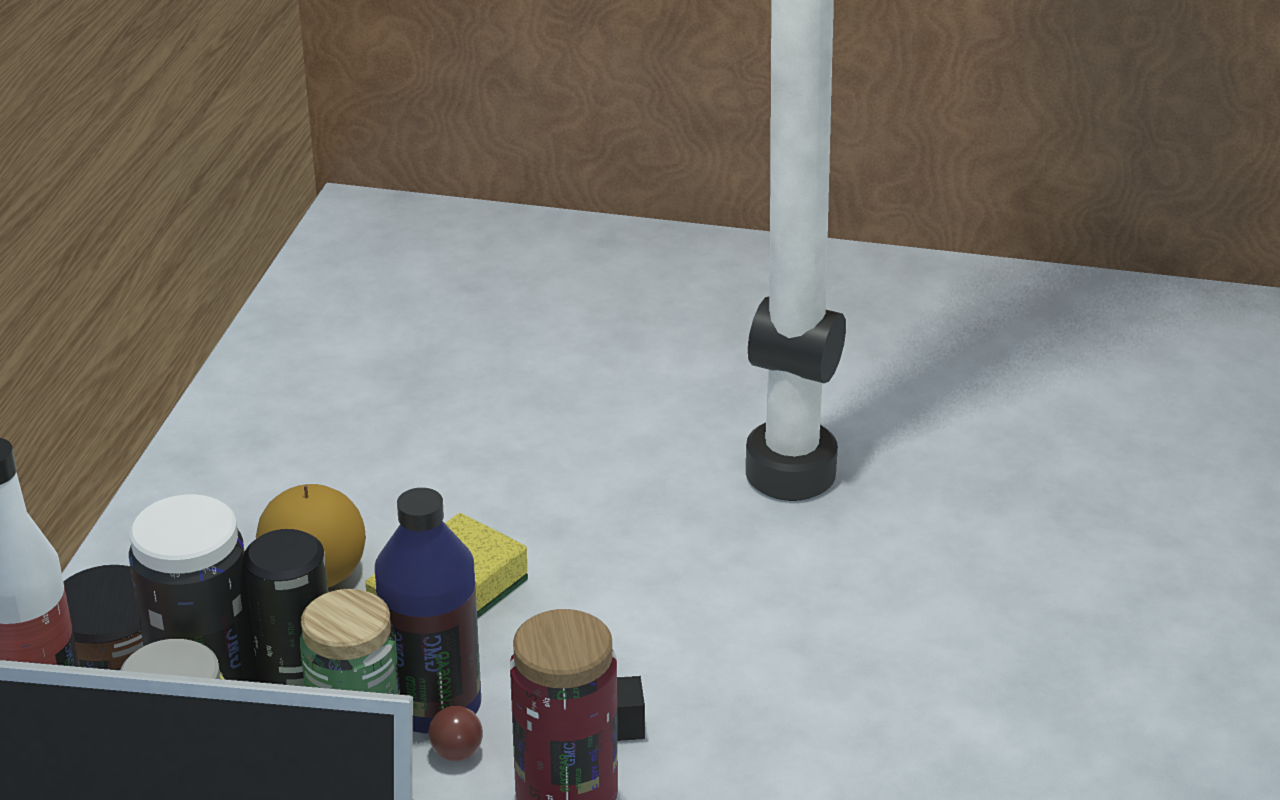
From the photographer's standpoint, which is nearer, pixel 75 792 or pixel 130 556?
pixel 75 792

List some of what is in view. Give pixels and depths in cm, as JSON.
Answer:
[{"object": "ball", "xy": [455, 733], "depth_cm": 147.8}]

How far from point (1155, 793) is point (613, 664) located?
37.6 cm

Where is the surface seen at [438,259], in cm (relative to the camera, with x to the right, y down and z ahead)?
(-18.3, -12.8, 203.2)

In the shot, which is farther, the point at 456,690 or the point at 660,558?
the point at 660,558

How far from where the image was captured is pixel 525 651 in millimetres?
1385

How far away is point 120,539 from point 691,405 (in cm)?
47.2

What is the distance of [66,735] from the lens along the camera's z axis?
4.201 feet

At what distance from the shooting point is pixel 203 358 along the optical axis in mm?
3270

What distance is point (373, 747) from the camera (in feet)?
4.13

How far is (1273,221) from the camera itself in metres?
1.96

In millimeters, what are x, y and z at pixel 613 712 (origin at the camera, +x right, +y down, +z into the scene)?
(-17, 198, 1414)

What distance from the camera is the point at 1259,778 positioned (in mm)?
1487

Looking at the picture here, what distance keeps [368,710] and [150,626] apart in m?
0.28

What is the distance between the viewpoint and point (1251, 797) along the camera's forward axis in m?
1.47

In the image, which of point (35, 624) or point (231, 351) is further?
point (231, 351)

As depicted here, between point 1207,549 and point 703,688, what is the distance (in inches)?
16.31

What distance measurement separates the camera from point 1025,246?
79.69 inches
